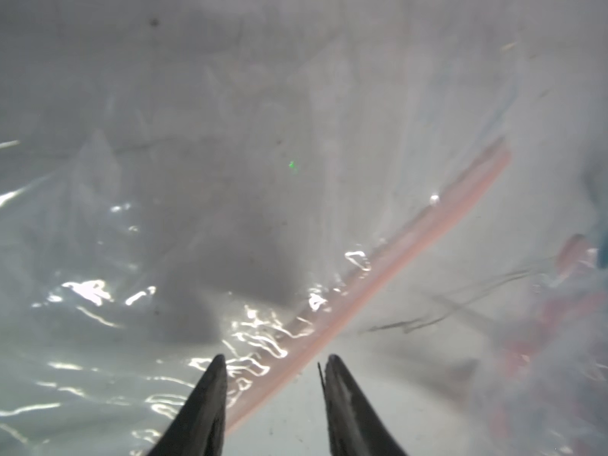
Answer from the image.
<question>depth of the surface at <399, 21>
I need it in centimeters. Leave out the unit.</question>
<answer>9.5</answer>
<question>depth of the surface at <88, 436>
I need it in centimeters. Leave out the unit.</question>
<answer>9.2</answer>
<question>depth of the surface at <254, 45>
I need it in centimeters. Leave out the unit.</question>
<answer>7.9</answer>
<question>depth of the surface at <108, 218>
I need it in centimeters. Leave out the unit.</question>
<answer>7.6</answer>
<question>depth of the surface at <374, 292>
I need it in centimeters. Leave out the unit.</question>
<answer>12.7</answer>
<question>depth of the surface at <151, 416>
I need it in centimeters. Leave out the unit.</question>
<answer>10.0</answer>
